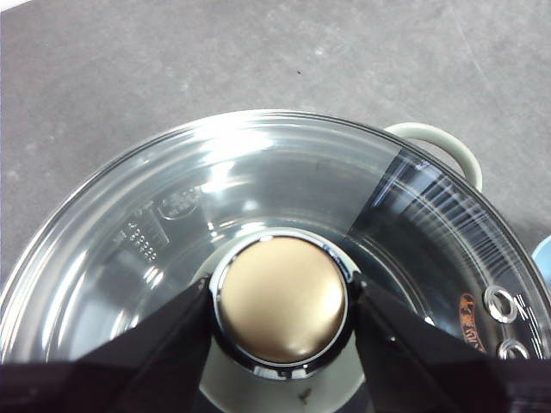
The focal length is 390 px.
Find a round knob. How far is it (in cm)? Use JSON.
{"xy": [281, 294], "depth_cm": 10.9}
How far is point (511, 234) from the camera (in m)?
0.191
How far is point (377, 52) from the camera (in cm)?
44.4
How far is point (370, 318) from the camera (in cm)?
11.0
